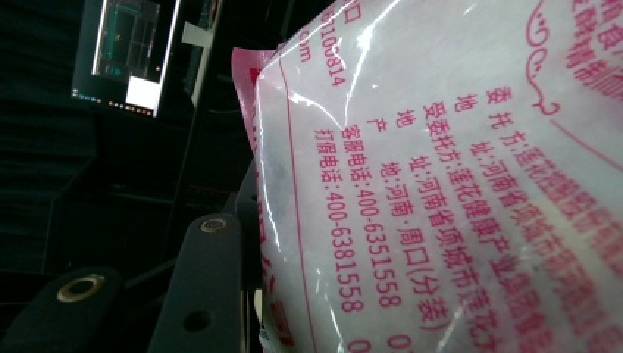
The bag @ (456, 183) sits eight centimetres from the camera.
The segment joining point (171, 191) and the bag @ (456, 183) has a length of one hundred ninety-six centimetres.
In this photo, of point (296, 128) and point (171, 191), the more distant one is point (171, 191).
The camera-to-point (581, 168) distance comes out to seven centimetres.
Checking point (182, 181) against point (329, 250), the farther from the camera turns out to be point (182, 181).
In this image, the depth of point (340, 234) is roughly eight centimetres.
